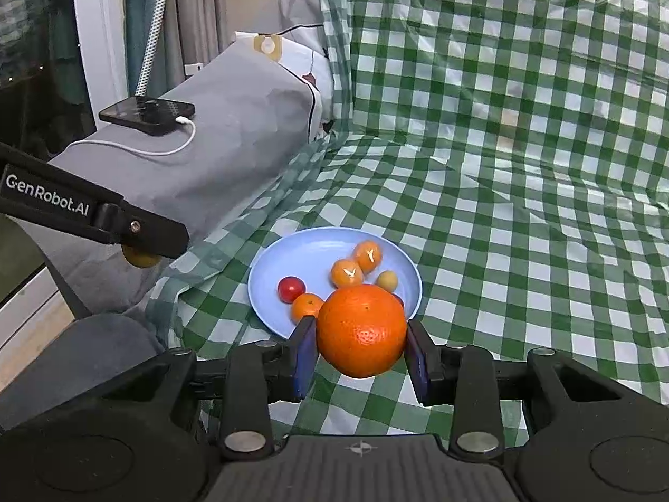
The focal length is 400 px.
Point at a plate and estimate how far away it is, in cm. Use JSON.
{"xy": [305, 253], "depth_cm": 50.4}
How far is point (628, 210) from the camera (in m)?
0.610
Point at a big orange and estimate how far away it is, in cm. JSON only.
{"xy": [361, 324], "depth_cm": 12.8}
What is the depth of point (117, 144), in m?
0.404
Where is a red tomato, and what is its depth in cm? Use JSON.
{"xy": [290, 286], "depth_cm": 43.4}
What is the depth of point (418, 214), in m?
0.602
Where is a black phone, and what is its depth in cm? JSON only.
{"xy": [150, 115], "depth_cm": 45.4}
